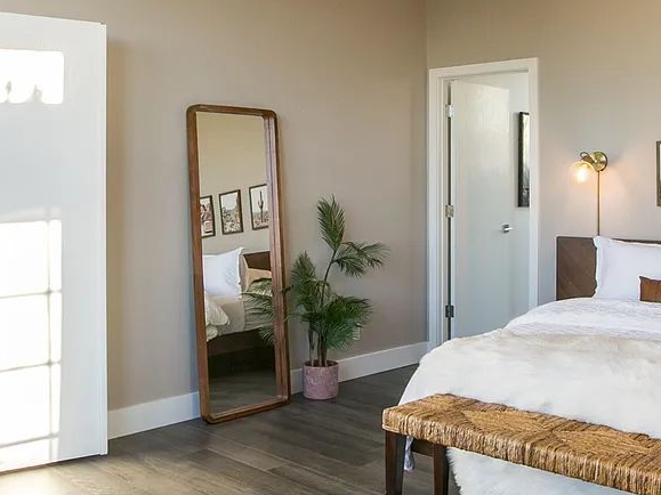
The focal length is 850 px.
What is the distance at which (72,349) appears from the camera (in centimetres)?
408

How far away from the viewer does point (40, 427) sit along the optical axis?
4.00 m

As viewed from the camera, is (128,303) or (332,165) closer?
(128,303)

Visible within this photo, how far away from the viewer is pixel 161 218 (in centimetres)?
468

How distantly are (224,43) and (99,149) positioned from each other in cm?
120

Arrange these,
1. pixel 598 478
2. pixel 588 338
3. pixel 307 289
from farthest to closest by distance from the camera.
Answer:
pixel 307 289, pixel 588 338, pixel 598 478

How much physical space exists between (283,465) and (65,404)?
3.48 feet

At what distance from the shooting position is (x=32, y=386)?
13.0ft

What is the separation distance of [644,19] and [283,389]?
3117 millimetres

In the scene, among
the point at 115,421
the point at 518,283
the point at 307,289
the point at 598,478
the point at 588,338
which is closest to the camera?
the point at 598,478

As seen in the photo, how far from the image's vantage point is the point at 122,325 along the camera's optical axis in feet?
14.9

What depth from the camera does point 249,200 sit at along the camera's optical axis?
5.06 metres

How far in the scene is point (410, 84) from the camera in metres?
6.08

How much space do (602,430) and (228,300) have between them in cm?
264

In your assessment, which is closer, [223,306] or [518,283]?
[223,306]

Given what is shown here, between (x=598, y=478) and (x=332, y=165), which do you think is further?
(x=332, y=165)

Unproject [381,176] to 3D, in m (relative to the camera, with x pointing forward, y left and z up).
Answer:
(5.90, -0.36, 0.51)

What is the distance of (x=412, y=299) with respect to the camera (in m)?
6.18

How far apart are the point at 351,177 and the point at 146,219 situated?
1.60 metres

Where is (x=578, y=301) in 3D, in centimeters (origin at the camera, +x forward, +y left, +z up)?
(431, -127, -27)

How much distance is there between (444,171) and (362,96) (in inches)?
34.7

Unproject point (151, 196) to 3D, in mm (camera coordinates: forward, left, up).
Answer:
(4619, 970, 284)

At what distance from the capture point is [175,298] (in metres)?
4.76
